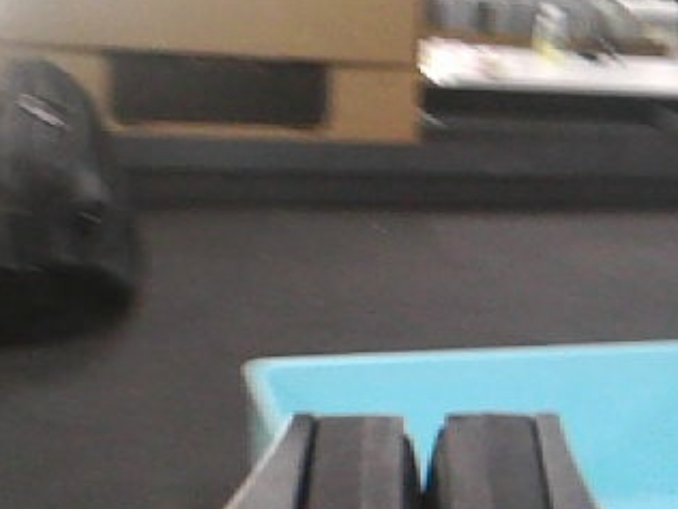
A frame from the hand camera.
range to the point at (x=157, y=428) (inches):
27.4
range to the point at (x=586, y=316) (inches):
37.6
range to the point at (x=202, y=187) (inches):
46.1
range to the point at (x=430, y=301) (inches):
37.5
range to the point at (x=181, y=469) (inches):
25.6
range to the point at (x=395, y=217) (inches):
47.2
